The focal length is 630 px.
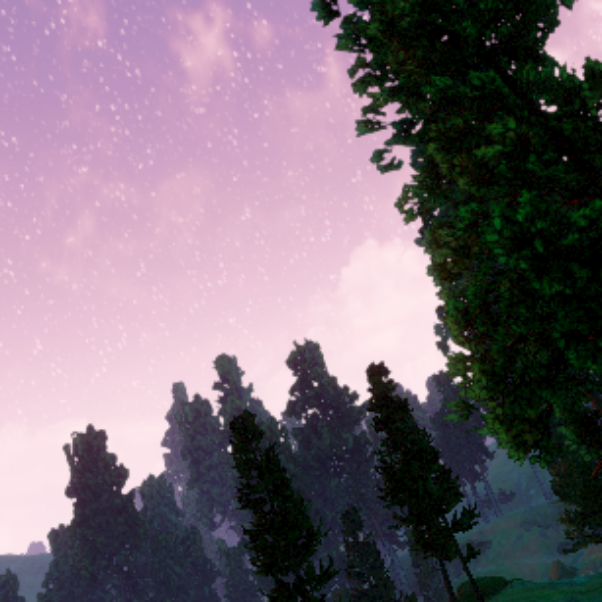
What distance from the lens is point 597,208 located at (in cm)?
826

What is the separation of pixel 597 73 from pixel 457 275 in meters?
5.31

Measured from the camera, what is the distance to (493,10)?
37.3 feet

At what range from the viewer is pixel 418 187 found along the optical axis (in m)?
13.4

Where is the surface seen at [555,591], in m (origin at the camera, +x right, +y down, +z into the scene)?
(17.32, 19.31, 44.02)

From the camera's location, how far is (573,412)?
42.9ft

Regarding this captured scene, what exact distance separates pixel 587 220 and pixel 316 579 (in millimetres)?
36228

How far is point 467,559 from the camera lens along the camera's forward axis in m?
47.5

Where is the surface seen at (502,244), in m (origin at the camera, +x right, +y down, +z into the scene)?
(2.65, -0.79, 8.12)

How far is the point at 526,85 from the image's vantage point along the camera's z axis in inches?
433

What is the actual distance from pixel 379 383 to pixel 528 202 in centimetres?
3857

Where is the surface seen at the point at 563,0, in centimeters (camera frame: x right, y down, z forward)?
(541, -622, 1236)

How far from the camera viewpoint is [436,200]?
1256 centimetres

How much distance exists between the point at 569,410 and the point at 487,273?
11.1 ft

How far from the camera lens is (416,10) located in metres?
10.7

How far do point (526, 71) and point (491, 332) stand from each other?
4.92 metres

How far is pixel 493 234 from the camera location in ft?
26.4
